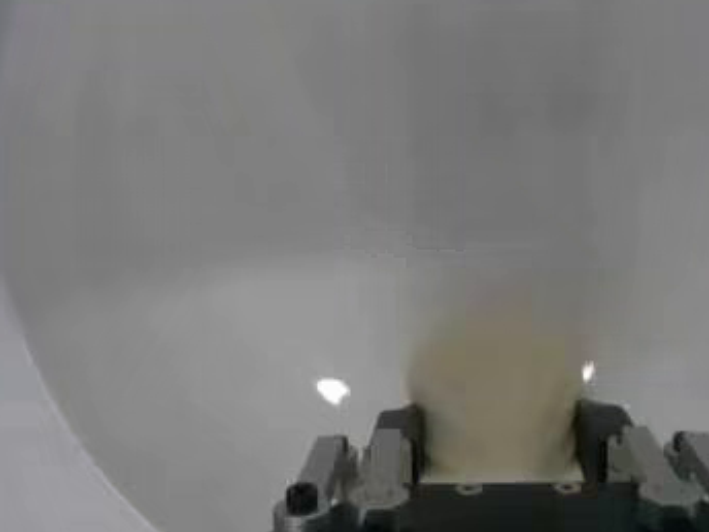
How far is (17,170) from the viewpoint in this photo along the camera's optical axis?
235mm

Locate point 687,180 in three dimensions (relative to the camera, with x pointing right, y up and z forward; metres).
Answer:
(0.122, 0.032, 0.233)

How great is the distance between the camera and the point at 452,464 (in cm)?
21.5

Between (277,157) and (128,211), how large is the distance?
5.2 centimetres

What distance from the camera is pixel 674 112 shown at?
231mm

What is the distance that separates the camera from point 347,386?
254mm

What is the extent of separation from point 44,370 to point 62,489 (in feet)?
0.198

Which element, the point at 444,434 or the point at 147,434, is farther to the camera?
the point at 147,434

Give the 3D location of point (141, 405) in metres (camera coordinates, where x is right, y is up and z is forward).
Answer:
(-0.071, -0.048, 0.248)

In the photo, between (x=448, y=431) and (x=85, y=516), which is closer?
(x=448, y=431)

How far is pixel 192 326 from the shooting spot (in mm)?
252

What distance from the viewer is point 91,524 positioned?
0.886 ft

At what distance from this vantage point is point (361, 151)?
243 millimetres

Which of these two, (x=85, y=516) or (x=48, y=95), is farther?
(x=85, y=516)

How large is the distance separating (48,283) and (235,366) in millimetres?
66

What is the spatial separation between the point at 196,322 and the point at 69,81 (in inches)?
3.47

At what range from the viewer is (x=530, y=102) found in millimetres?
236

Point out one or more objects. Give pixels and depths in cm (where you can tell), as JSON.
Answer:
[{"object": "plate", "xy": [219, 182], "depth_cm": 24.6}, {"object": "baozi", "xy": [497, 382]}]
